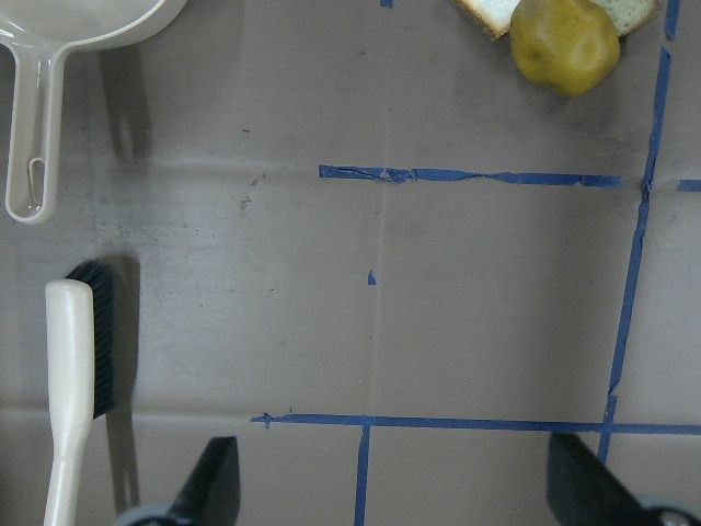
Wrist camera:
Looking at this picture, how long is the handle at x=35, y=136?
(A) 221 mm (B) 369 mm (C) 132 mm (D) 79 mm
(C)
